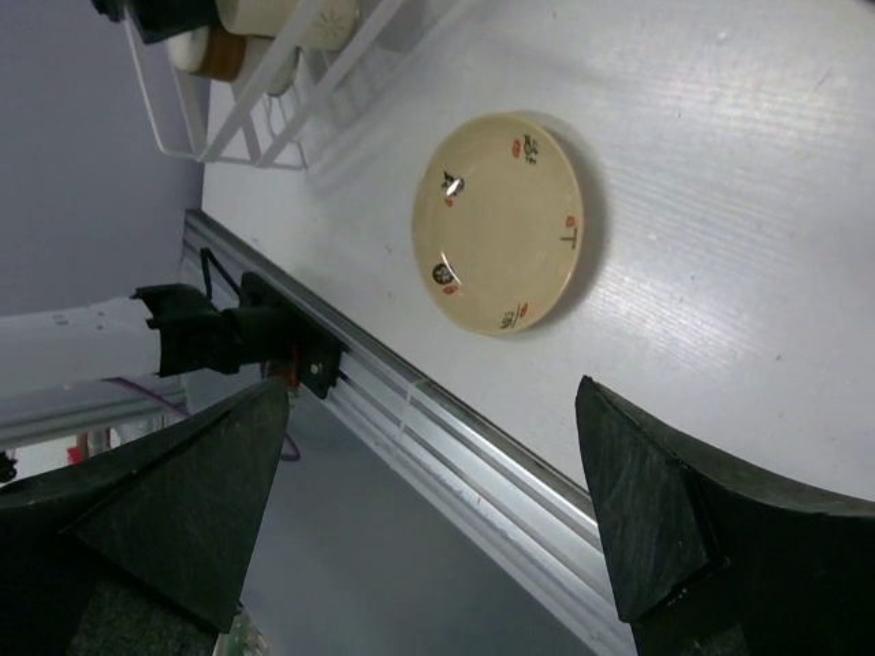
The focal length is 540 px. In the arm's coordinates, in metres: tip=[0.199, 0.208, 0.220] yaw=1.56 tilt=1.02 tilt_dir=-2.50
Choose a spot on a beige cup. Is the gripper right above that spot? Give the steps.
Beige cup: at (248, 23)
Going straight down, the gripper lands at: (708, 323)
Offset right in the picture ≈ -0.265 m
Offset up in the picture ≈ 0.194 m
Picture right, in the arm's axes = (cos(yaw), sin(yaw)) = (cos(1.56), sin(1.56)) = (0.011, 1.000)
Picture up, in the arm's axes = (-sin(yaw), cos(yaw)) = (-1.000, 0.011)
Move = offset right × picture right + offset up × picture up = -0.265 × (0.011, 1.000) + 0.194 × (-1.000, 0.011) = (-0.197, -0.263) m
Target = tip + move = (0.199, 0.208) + (-0.197, -0.263) = (0.002, -0.055) m
Distance to move = √((-0.197)² + (-0.263)²) = 0.329 m
Lined up (within 0.02 m)? 0.329 ≥ 0.02, so no
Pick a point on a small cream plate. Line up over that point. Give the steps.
Small cream plate: at (499, 204)
Going straight down, the gripper lands at: (708, 323)
Offset right in the picture ≈ -0.146 m
Offset up in the picture ≈ 0.072 m
Picture right, in the arm's axes = (cos(yaw), sin(yaw)) = (cos(1.56), sin(1.56)) = (0.011, 1.000)
Picture up, in the arm's axes = (-sin(yaw), cos(yaw)) = (-1.000, 0.011)
Move = offset right × picture right + offset up × picture up = -0.146 × (0.011, 1.000) + 0.072 × (-1.000, 0.011) = (-0.074, -0.145) m
Target = tip + move = (0.199, 0.208) + (-0.074, -0.145) = (0.125, 0.063) m
Distance to move = √((-0.074)² + (-0.145)²) = 0.163 m
Already lined up (within 0.02 m)? 0.163 ≥ 0.02, so no
